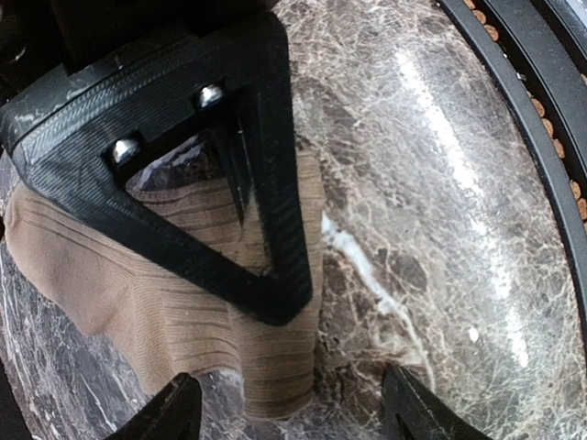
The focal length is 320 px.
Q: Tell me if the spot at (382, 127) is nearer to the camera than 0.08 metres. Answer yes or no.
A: no
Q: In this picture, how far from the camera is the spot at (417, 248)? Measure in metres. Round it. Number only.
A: 0.09
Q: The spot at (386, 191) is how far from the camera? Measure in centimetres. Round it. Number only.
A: 10
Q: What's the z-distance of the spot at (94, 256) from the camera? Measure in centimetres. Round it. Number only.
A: 13
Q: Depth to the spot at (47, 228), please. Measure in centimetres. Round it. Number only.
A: 15
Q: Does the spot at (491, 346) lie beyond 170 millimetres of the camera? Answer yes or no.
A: no
